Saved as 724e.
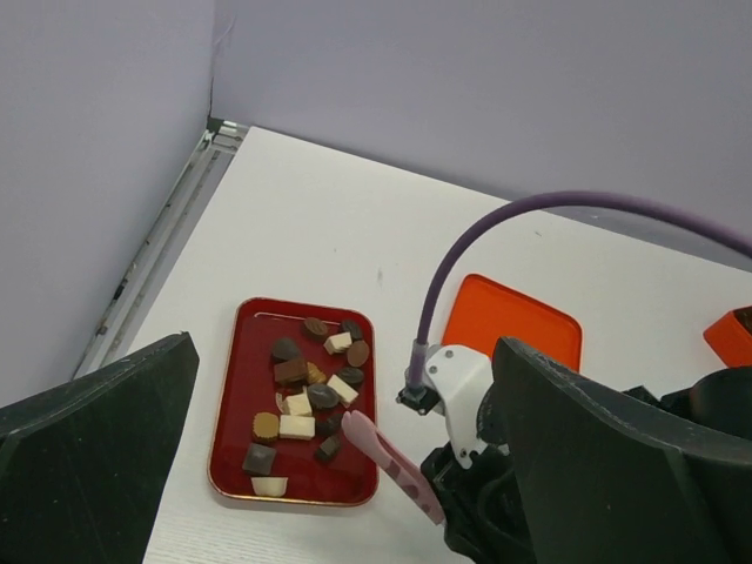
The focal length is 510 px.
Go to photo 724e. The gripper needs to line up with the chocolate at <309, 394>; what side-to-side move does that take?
left: 5.4 cm

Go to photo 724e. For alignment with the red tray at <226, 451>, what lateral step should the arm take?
left: 13.2 cm

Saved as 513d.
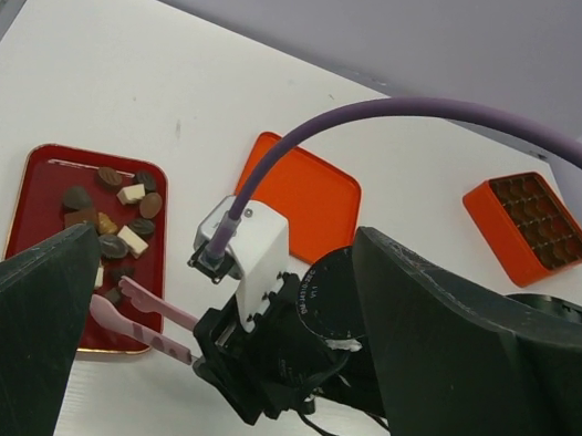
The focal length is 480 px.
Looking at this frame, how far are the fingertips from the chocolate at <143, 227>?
43.1 cm

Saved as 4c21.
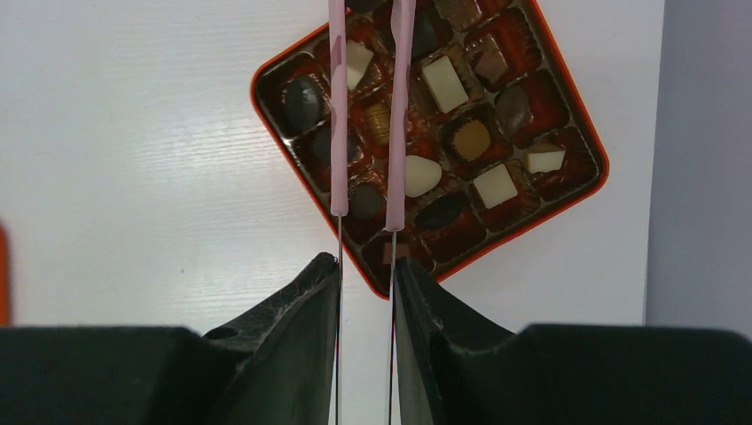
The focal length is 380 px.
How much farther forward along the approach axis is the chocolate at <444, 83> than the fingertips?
16.4 cm

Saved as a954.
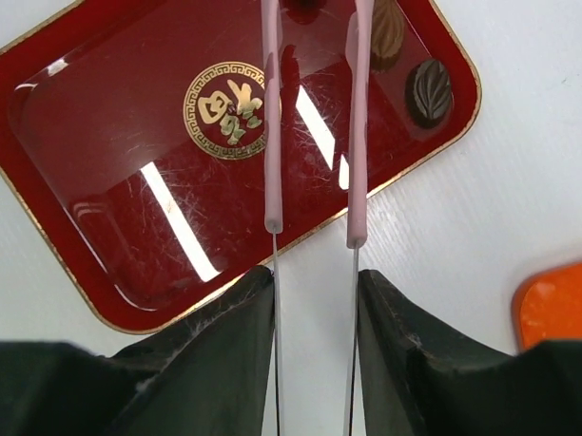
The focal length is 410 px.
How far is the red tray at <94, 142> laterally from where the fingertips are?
left: 12.6 cm

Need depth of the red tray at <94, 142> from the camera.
23.0 cm

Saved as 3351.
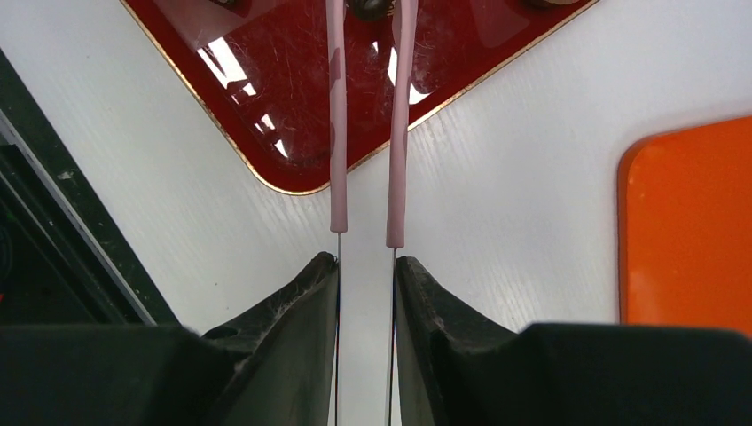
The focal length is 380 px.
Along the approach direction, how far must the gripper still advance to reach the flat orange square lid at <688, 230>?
6.6 cm

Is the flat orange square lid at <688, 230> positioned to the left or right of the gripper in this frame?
right

